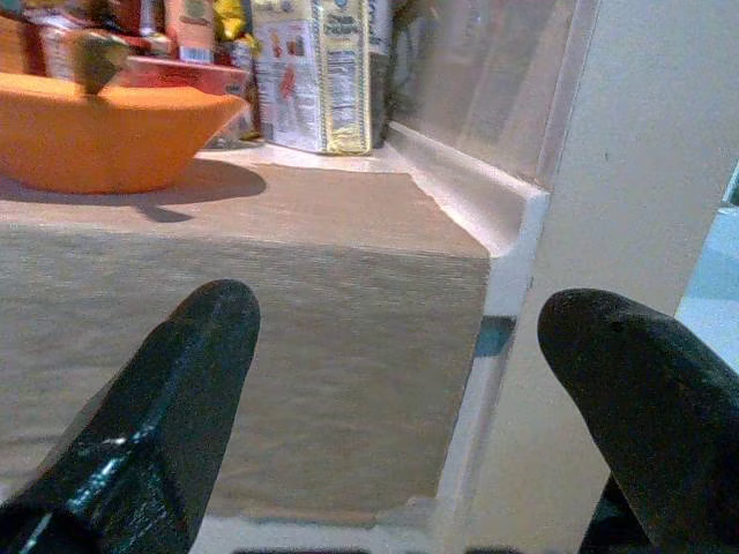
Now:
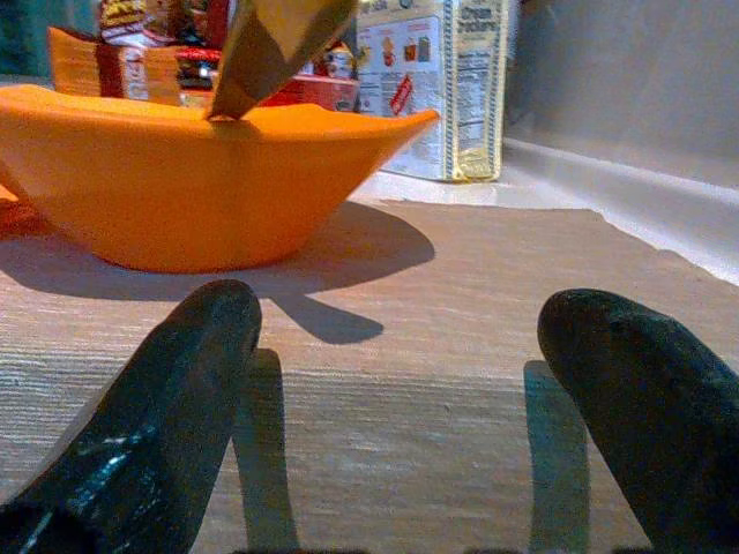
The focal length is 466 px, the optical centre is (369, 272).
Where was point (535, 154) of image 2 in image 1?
[403, 134]
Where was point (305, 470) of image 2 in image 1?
[142, 290]
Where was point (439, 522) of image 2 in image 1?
hidden
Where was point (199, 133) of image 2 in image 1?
[74, 101]
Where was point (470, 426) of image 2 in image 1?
[229, 262]
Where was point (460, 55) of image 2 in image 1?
[329, 52]
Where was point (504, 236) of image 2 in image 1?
[324, 185]
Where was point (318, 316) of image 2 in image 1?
[156, 213]
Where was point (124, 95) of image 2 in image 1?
[46, 68]
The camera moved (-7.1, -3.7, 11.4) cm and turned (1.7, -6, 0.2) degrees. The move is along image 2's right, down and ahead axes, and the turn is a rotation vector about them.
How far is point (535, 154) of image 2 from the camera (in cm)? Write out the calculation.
Same point in image 1: (403, 134)
Lens distortion: small
Corrected for the turn = (403, 134) rotated by (-1.7, 6, -0.2) degrees = (452, 147)
Parallax in x = 452 - 535 = -83 px
Pixels from centre = 452 - 369 = 83 px
Depth = (focal length · move right - pixels from centre · move ahead) / parallax = (466 · (-7.1) - 83 · 11.4) / (-83) = (-3308.6 - 946.2) / (-83) = -4254.8 / (-83) = 51.3 cm
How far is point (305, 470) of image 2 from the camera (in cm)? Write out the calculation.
Same point in image 1: (142, 290)
Lens distortion: small
Corrected for the turn = (142, 290) rotated by (-1.7, 6, -0.2) degrees = (199, 303)
Parallax in y = 303 - 470 = -167 px
Pixels from centre = 303 - 272 = 31 px
Depth = (focal length · move down - pixels from centre · move ahead) / parallax = (466 · (-3.7) - 31 · 11.4) / (-167) = (-1724.2 - 353.4) / (-167) = -2077.6 / (-167) = 12.4 cm
